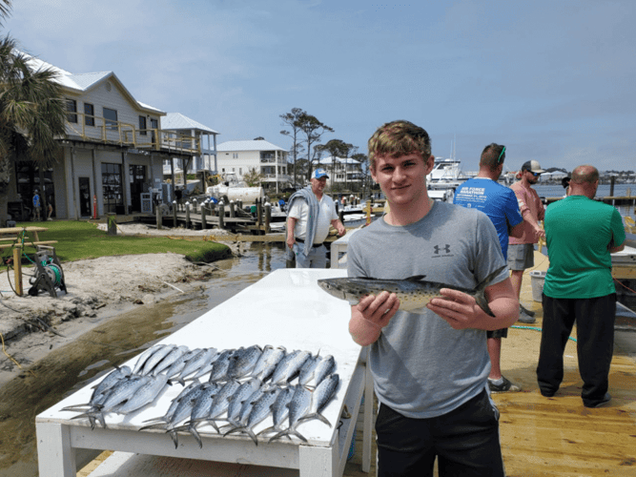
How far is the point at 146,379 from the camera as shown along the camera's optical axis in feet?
7.98

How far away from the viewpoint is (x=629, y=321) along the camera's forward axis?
651 centimetres

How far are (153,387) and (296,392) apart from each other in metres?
0.75

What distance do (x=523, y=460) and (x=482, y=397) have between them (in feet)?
6.45

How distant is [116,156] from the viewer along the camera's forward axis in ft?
102

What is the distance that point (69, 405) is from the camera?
7.08 feet

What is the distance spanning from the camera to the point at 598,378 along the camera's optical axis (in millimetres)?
4120

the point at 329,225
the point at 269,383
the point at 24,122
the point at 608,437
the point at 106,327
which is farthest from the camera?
the point at 24,122

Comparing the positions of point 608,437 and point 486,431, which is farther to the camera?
point 608,437

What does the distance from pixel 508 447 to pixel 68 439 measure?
126 inches

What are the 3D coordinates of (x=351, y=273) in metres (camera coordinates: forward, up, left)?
(2.12, -0.16, -0.16)

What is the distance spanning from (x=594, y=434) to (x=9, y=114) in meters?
23.0

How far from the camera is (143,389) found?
2.30 meters

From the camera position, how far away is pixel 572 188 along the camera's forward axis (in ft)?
14.0

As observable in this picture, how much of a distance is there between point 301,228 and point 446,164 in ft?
253

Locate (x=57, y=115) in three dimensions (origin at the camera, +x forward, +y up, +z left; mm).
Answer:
(21128, 5863, 12462)

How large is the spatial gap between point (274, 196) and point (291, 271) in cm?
5506

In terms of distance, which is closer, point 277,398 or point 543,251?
point 277,398

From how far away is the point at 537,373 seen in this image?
457 centimetres

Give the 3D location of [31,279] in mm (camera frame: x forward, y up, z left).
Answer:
(10507, -988, 6817)

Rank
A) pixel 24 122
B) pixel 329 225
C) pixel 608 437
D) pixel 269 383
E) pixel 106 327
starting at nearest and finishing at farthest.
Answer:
pixel 269 383 < pixel 608 437 < pixel 329 225 < pixel 106 327 < pixel 24 122

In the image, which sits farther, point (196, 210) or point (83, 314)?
point (196, 210)

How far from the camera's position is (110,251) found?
15.8 metres
